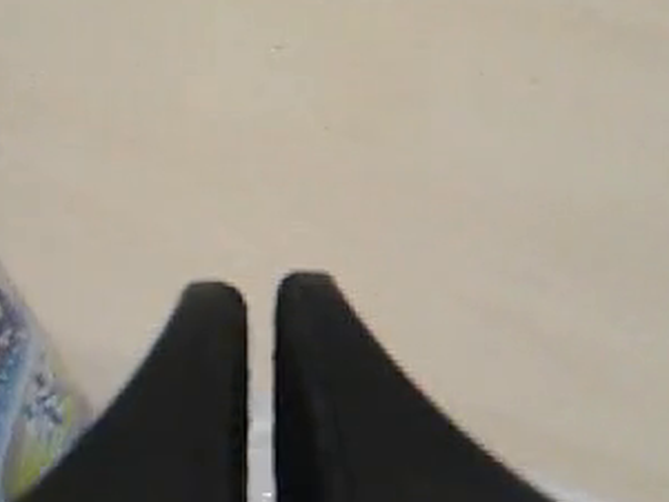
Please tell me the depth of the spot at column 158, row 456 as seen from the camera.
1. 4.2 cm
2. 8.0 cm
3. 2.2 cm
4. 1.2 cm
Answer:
2.
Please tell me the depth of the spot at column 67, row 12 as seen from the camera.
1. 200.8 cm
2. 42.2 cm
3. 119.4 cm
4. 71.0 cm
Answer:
2.
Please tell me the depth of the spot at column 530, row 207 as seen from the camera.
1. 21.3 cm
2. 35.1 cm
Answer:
2.
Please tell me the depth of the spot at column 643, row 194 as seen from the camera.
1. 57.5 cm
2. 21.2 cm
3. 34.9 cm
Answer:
3.
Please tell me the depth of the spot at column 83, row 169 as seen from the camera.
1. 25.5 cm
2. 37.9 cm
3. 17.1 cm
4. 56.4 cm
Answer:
2.
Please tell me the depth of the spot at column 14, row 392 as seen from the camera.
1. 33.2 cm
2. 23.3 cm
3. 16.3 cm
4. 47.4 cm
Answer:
2.
